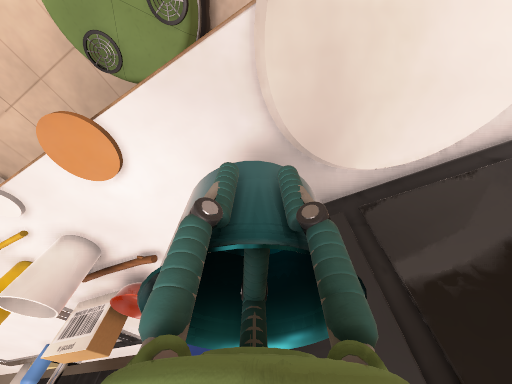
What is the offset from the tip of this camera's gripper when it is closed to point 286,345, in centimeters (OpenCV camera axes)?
(2.3, 12.0, 2.5)

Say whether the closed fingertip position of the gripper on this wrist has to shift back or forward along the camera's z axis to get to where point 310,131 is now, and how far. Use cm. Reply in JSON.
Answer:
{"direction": "forward", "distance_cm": 10.2}

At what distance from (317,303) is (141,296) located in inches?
4.91

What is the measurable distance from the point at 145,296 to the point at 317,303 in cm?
12.3

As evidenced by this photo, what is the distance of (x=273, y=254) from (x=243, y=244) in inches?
5.89

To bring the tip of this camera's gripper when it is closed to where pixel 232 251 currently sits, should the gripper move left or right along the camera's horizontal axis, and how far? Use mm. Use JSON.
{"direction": "left", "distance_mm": 28}

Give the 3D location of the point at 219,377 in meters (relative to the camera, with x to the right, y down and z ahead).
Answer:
(-0.006, 0.028, 0.030)

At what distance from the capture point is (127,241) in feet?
1.30

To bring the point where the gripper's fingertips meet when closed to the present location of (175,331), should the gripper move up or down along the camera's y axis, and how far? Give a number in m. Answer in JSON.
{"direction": "down", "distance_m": 0.035}

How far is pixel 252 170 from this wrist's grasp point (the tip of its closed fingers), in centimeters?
2.1

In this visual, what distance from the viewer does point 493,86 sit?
0.655 feet

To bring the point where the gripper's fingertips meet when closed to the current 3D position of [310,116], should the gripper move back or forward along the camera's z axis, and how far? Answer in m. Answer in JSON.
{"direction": "forward", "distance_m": 0.091}

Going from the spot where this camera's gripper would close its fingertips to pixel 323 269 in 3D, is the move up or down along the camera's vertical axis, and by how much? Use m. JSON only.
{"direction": "down", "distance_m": 0.024}

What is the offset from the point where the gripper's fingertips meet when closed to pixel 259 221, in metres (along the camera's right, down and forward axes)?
(0.000, 0.012, -0.032)

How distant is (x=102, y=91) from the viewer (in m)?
1.05

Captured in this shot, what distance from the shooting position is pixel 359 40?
0.587ft

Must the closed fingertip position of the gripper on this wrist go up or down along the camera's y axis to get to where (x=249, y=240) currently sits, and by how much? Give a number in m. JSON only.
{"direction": "down", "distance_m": 0.019}

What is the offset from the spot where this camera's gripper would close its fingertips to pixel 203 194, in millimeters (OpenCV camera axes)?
(-37, -1, 4)

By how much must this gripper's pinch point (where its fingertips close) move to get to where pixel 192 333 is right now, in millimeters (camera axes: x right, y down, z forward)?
(-49, 104, 16)

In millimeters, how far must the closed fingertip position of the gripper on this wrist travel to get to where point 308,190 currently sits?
45
